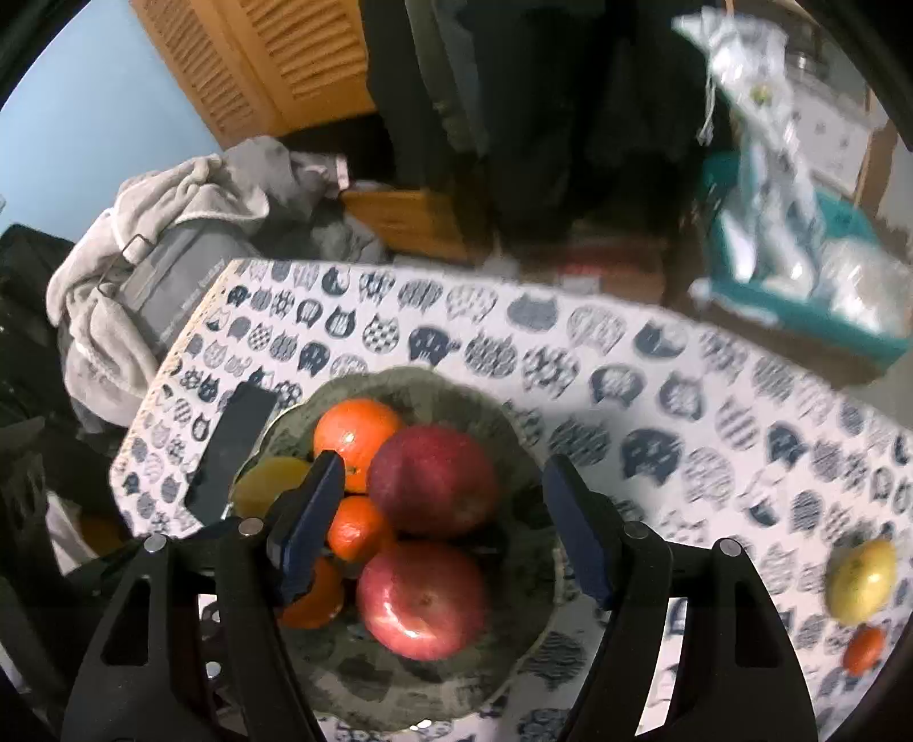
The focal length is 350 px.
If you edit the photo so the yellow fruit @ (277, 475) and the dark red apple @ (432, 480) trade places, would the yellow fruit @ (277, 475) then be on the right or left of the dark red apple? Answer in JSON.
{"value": "right"}
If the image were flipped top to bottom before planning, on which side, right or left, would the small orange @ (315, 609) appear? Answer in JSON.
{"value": "left"}
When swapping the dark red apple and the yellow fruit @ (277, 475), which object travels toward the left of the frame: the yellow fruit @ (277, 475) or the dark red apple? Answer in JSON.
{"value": "the dark red apple"}
